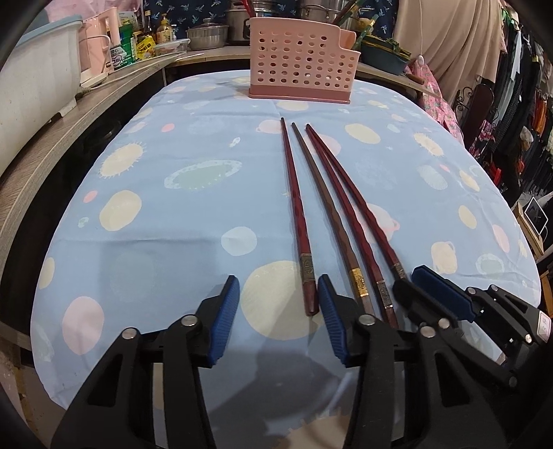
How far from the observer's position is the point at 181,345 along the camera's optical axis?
0.060 m

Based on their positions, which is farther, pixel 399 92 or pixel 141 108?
pixel 399 92

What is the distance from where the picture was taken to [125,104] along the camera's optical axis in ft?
1.221

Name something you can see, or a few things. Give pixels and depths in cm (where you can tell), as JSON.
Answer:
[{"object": "wooden counter", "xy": [52, 145]}, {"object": "blue spotted tablecloth", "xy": [166, 228], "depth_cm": 14.8}, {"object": "pink perforated holder", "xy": [301, 73], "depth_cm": 28.0}, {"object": "white tub", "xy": [31, 69]}]

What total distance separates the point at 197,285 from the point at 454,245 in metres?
0.227

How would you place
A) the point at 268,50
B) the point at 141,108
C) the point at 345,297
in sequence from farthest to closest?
the point at 141,108, the point at 268,50, the point at 345,297

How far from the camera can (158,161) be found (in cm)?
19.6

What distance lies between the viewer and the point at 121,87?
229mm

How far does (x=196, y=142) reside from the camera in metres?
0.219

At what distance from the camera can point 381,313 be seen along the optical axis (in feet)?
0.384

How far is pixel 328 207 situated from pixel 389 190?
78 mm

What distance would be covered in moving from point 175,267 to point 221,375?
76mm

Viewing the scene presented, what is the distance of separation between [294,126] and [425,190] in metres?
0.177

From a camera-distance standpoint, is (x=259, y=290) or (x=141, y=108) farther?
(x=141, y=108)

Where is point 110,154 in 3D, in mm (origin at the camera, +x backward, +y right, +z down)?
(-207, -221, -92)

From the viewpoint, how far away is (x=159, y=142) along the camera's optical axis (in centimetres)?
21.9

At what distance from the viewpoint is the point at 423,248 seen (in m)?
0.150

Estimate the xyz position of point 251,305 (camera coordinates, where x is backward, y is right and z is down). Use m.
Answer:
(-0.119, -0.016, 0.049)
